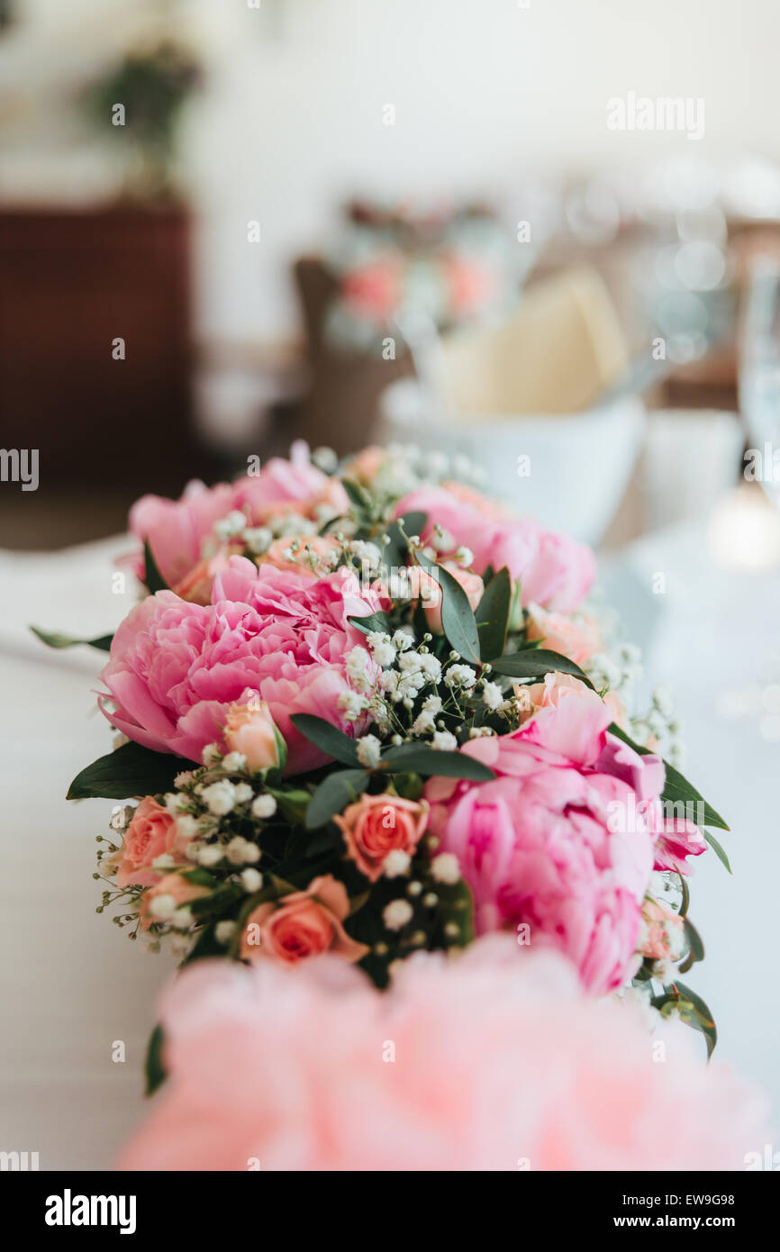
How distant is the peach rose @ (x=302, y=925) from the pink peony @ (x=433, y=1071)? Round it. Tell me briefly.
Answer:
About 0.08 m.
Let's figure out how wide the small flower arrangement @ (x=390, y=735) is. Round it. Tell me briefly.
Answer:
Somewhere near 0.23 m.
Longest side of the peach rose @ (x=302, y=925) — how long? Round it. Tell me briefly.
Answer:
Roughly 0.03 m.
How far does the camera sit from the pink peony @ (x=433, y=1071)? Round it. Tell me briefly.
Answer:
0.36 m from the camera.
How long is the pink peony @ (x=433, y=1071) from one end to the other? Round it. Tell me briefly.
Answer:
Probably 0.15 m.
